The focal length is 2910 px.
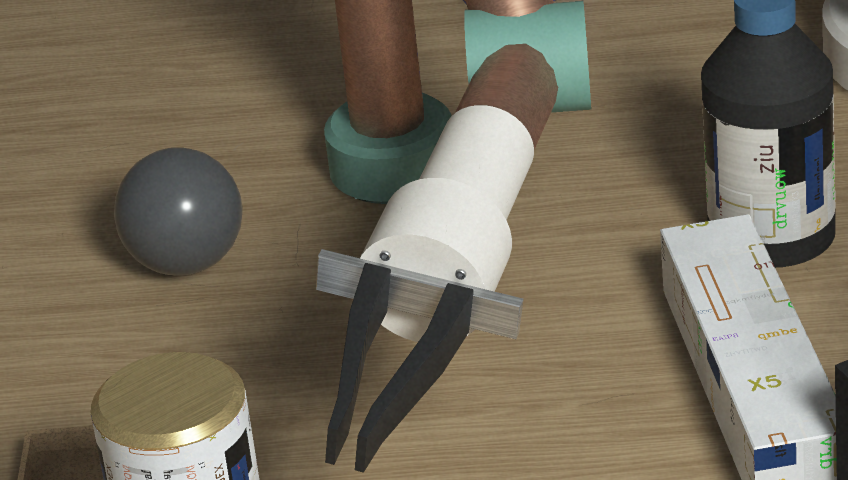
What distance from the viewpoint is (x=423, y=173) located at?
1.310 m

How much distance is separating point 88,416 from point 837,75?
0.470 metres

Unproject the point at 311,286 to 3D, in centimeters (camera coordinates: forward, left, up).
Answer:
(150.8, 5.8, -2.4)

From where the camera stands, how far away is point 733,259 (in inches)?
56.04

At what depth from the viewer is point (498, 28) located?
4.542 feet

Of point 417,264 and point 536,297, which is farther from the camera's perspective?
point 536,297

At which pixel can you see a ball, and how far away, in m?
(178, 211), 1.484 m

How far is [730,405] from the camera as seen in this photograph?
133.9 cm

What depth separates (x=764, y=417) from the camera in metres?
1.318

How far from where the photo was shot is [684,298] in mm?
1415

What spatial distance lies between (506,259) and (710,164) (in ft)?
0.732

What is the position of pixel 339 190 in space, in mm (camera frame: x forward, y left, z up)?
(1582, 46, 27)

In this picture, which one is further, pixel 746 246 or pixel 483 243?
pixel 746 246

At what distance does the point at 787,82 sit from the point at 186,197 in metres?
0.309

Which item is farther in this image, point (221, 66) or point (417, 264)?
point (221, 66)

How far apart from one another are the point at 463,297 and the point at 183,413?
129mm

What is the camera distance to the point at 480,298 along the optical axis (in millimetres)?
1249

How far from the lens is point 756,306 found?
54.69 inches
